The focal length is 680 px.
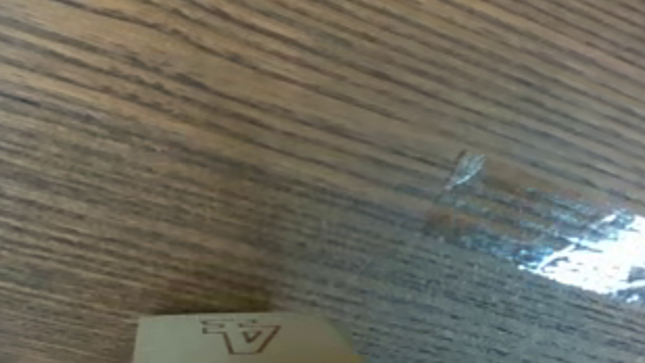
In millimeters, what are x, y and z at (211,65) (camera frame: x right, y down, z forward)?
(-19, -20, 113)

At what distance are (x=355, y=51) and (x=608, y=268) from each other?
0.071 m

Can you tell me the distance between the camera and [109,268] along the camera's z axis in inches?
4.42

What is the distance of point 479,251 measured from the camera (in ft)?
0.442

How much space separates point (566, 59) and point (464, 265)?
4.4cm

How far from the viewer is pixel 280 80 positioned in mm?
117

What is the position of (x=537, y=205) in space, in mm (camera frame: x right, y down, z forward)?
(42, 5, 137)

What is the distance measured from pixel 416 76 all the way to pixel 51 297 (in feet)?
0.246

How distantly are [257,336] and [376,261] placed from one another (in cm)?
3.7

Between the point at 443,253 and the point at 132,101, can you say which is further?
the point at 443,253

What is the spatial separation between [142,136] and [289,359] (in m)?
0.046

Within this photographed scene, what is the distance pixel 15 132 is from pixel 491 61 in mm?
86

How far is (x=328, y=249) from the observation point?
0.125 metres

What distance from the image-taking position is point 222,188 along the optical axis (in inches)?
4.59

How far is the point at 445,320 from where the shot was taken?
0.135m

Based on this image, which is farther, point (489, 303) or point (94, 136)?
point (489, 303)

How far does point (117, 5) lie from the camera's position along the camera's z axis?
0.350 feet

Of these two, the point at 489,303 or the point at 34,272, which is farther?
the point at 489,303

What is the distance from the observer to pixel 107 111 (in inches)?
4.27

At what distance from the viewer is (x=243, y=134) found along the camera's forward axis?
0.116 m

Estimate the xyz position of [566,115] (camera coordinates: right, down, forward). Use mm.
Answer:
(47, -13, 137)
